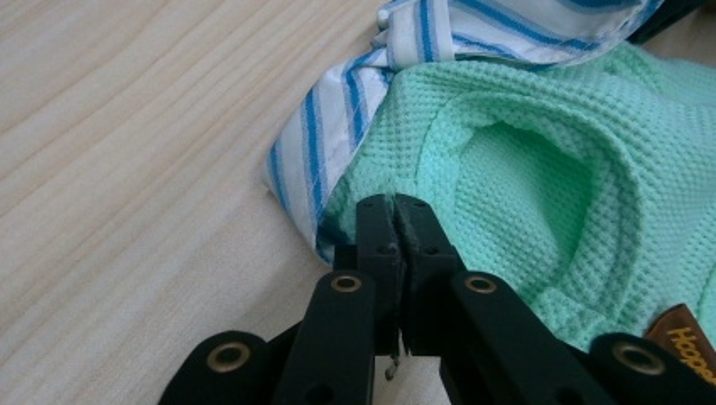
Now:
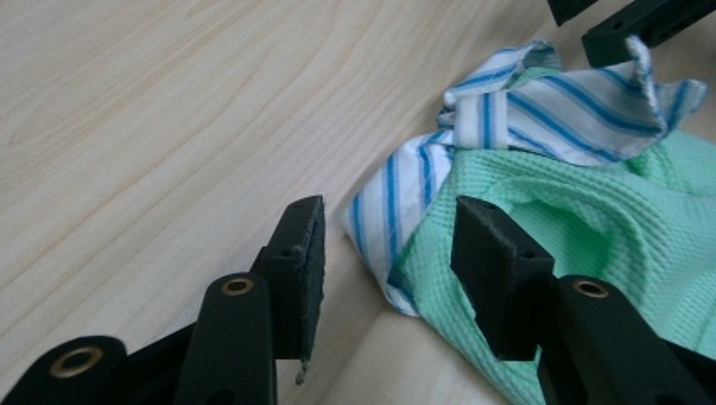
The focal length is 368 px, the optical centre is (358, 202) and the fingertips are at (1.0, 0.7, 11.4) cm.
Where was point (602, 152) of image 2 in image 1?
[572, 42]
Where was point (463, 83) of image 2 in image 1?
out of view
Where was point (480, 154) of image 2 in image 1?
[421, 70]
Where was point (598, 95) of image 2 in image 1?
out of view
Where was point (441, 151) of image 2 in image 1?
[374, 74]
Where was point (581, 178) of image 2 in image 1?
[547, 85]
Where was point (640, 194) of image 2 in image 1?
[622, 101]
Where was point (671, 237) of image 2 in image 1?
[664, 152]
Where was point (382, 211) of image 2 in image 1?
[302, 157]
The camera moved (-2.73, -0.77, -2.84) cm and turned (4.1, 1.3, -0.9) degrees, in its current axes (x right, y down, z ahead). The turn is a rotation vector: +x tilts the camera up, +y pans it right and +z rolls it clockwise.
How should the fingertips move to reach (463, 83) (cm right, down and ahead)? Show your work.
Same point in image 1: out of view, so can't triangulate
Depth by eye ≈ 16.3 cm
Right of the camera = (x - centre x) · depth / focal length = (463 - 358) · 16.3 / 368 = 4.7 cm
Down from the camera = (y - centre y) · depth / focal length = (83 - 202) · 16.3 / 368 = -5.3 cm
Offset = (right, down, depth) - fingertips = (4.7, -5.3, 16.3) - (1.0, 0.7, 11.4) = (3.7, -6.0, 4.9) cm
Between the fingers? no
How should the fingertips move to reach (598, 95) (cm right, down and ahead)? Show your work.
Same point in image 1: out of view, so can't triangulate
Depth by eye ≈ 13.0 cm
Right of the camera = (x - centre x) · depth / focal length = (598 - 358) · 13.0 / 368 = 8.5 cm
Down from the camera = (y - centre y) · depth / focal length = (95 - 202) · 13.0 / 368 = -3.8 cm
Offset = (right, down, depth) - fingertips = (8.5, -3.8, 13.0) - (1.0, 0.7, 11.4) = (7.5, -4.5, 1.6) cm
Between the fingers? no
